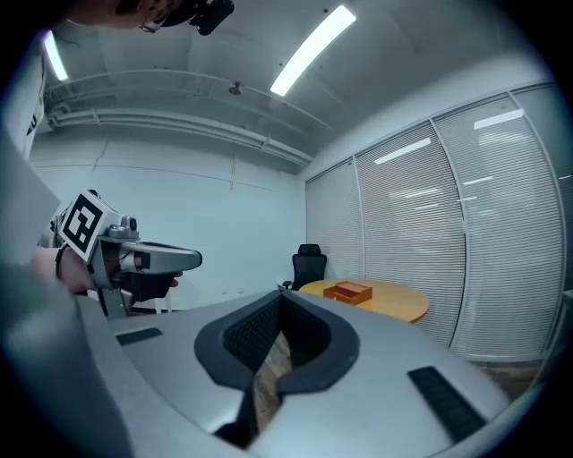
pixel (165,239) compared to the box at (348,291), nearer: the box at (348,291)
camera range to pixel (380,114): 4.3 ft
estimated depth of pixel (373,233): 4.8 ft
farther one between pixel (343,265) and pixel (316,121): pixel (316,121)
